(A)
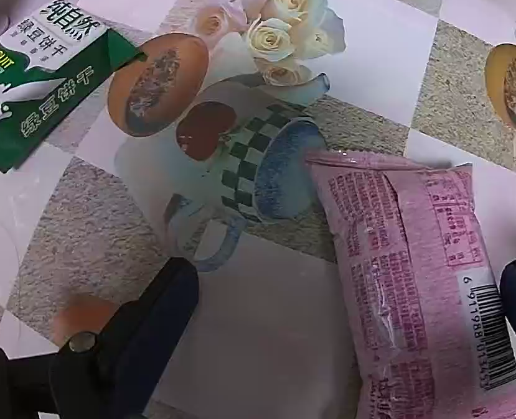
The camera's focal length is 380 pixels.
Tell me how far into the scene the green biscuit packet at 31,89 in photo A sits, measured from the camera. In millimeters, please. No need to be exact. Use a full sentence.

The green biscuit packet at 31,89 in photo A is at a depth of 117 mm.

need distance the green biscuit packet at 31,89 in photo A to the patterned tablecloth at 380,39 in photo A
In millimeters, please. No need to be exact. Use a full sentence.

From the green biscuit packet at 31,89 in photo A to the patterned tablecloth at 380,39 in photo A it is 150 mm.

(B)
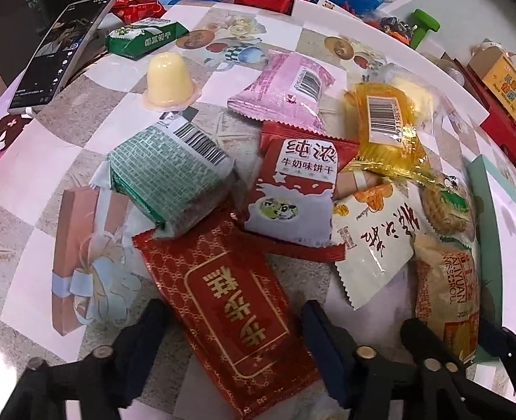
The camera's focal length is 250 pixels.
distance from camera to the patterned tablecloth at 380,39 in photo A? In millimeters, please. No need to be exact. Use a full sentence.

The picture puts the patterned tablecloth at 380,39 in photo A at a depth of 157 mm.

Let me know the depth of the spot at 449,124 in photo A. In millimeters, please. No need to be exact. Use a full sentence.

In camera coordinates, the spot at 449,124 in photo A has a depth of 150 mm.

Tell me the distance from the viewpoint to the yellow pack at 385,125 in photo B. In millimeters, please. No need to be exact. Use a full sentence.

In camera coordinates, the yellow pack at 385,125 in photo B has a depth of 142 mm.

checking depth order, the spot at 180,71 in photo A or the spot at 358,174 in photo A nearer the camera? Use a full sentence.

The spot at 180,71 in photo A and the spot at 358,174 in photo A differ in depth, and the closer of them is the spot at 358,174 in photo A.

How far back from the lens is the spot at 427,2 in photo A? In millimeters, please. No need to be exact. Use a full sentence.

Measured from the camera, the spot at 427,2 in photo A is 162 mm away.

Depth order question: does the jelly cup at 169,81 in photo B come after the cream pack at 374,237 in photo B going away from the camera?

yes

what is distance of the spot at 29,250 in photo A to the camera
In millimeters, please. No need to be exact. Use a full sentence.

Measured from the camera, the spot at 29,250 in photo A is 126 mm away.

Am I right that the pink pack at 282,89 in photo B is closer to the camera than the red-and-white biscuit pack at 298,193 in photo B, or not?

no

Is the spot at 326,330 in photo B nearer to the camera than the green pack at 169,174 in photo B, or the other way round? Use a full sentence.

Of the green pack at 169,174 in photo B and the spot at 326,330 in photo B, the shallower in depth is the spot at 326,330 in photo B.

